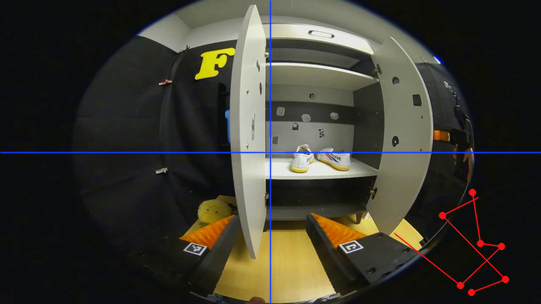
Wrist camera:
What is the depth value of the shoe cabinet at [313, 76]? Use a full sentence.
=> By my estimate, the shoe cabinet at [313, 76] is 486 mm from the camera.
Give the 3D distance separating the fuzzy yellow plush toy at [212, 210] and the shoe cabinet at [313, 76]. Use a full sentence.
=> The shoe cabinet at [313, 76] lies at a distance from the fuzzy yellow plush toy at [212, 210] of about 843 mm.
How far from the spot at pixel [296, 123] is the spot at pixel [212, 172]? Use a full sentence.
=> The direct distance between the spot at pixel [212, 172] and the spot at pixel [296, 123] works out to 623 mm.
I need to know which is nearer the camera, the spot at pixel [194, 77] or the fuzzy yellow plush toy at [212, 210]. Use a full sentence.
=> Weighing the spot at pixel [194, 77] against the fuzzy yellow plush toy at [212, 210] for camera distance, the nearer is the fuzzy yellow plush toy at [212, 210].
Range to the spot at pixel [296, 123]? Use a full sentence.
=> From the lens, the spot at pixel [296, 123] is about 676 mm away.
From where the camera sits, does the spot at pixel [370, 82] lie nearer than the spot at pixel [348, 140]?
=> Yes.
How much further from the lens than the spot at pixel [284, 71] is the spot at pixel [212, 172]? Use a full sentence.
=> Taking the spot at pixel [284, 71] as the reference, the spot at pixel [212, 172] is farther away by 365 mm.
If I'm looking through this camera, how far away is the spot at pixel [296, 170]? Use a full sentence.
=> The spot at pixel [296, 170] lies at roughly 469 mm from the camera.
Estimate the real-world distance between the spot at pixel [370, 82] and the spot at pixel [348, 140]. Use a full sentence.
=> The real-world distance between the spot at pixel [370, 82] and the spot at pixel [348, 140] is approximately 394 mm.
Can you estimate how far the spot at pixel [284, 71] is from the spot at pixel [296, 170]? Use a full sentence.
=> The estimated distance from the spot at pixel [284, 71] to the spot at pixel [296, 170] is 454 mm.
